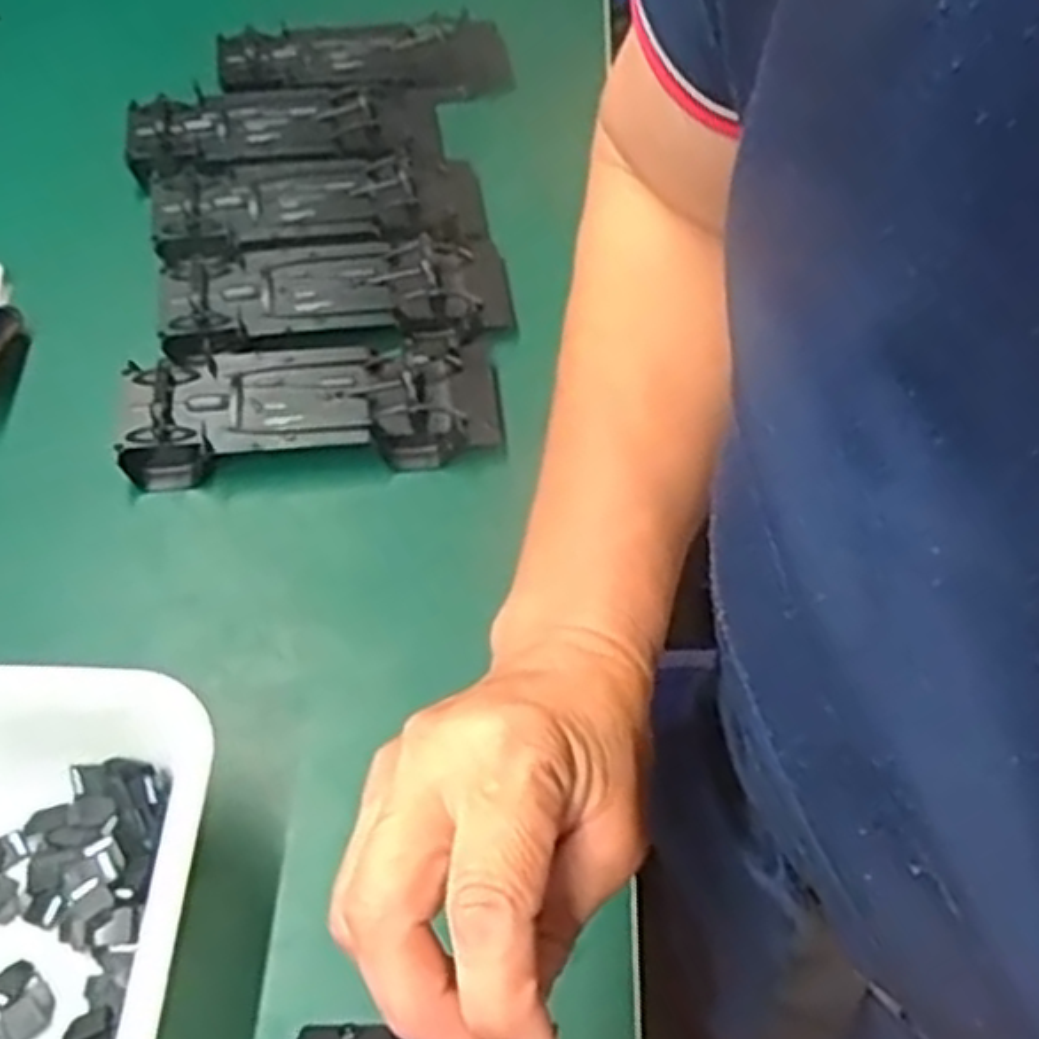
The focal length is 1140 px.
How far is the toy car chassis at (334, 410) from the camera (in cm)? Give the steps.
Endpoints: (120, 427), (499, 395)
True size ≈ 20.1 cm
Size in pixels = √((499 − 120)² + (427 − 395)²) = 380 px
Distance from the camera = focal length × true size / size in pixels = 1140 × 20.1 / 380 = 60.3 cm
